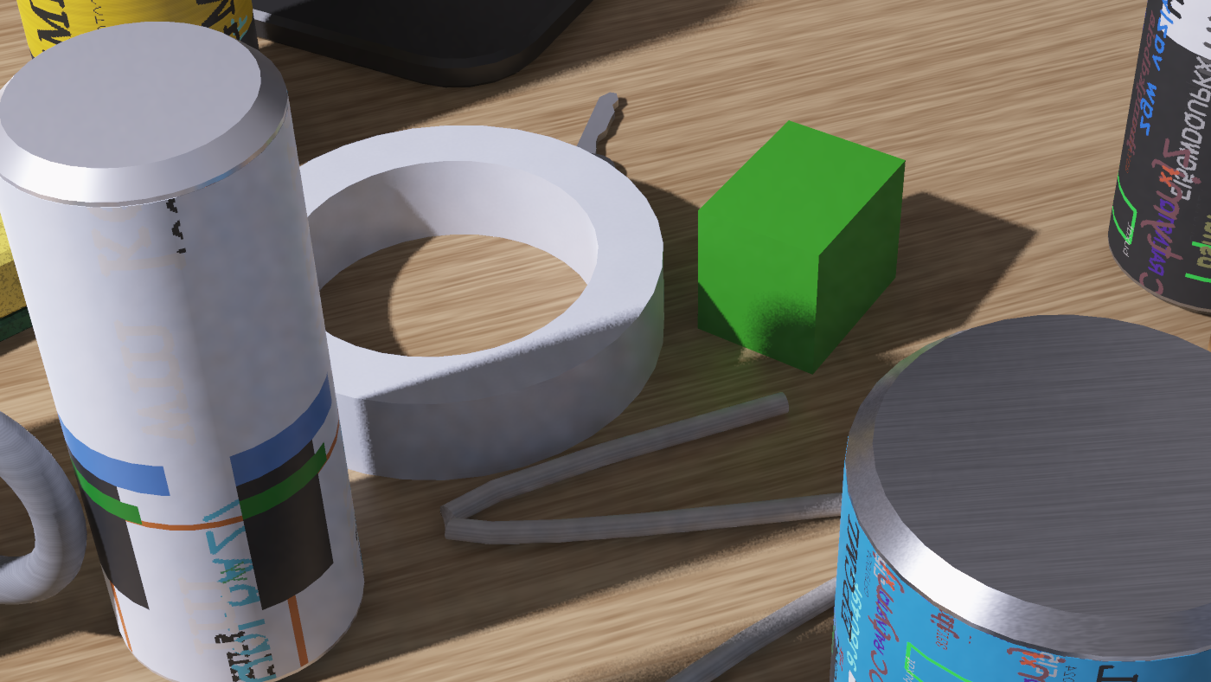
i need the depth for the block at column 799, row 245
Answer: 468 mm
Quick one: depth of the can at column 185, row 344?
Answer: 355 mm
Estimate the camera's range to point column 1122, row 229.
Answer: 504 mm
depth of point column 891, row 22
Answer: 606 mm
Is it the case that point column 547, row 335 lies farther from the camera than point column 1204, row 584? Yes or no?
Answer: yes
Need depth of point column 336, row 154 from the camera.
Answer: 522 mm
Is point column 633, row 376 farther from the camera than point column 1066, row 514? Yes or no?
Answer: yes
